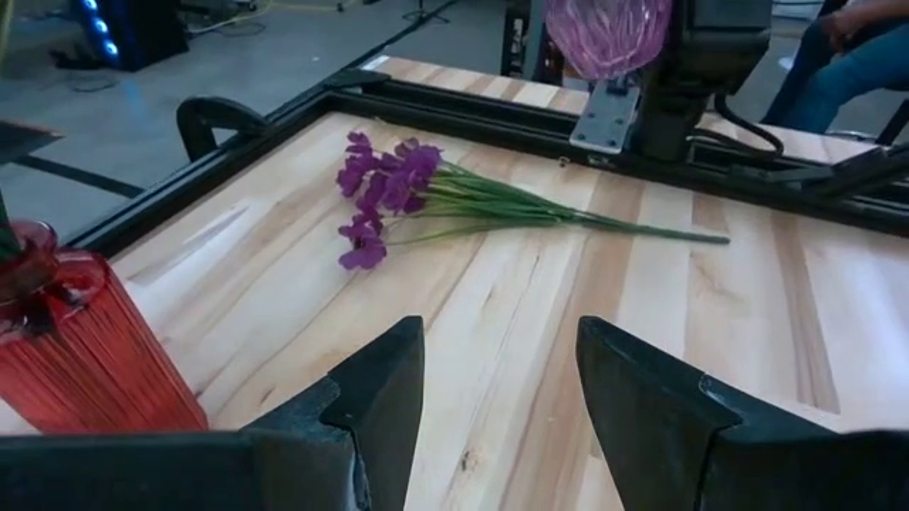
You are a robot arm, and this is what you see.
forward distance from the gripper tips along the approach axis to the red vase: 0.052 meters
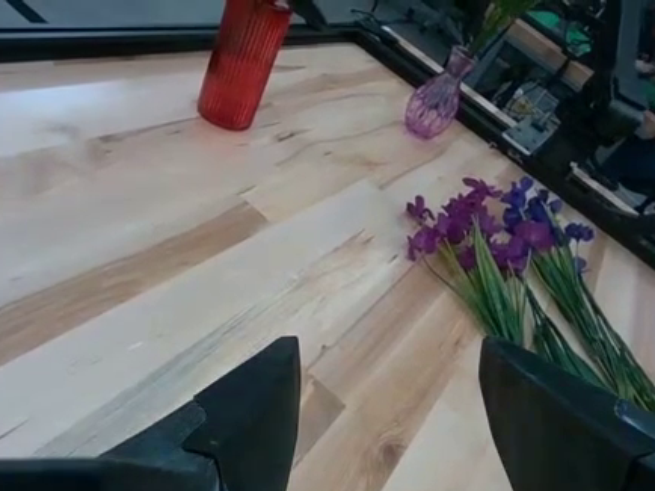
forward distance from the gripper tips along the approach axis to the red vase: 0.342 meters
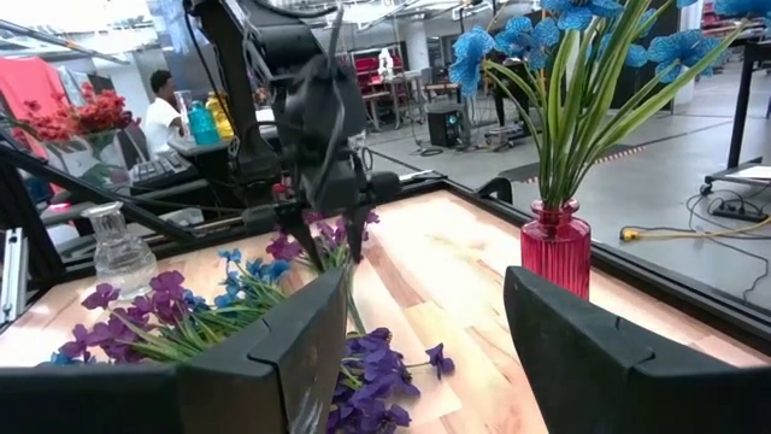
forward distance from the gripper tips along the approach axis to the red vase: 0.171 meters
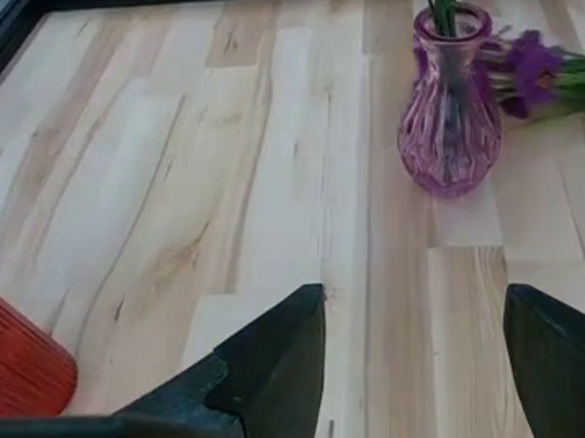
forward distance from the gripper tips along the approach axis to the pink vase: 0.191 meters
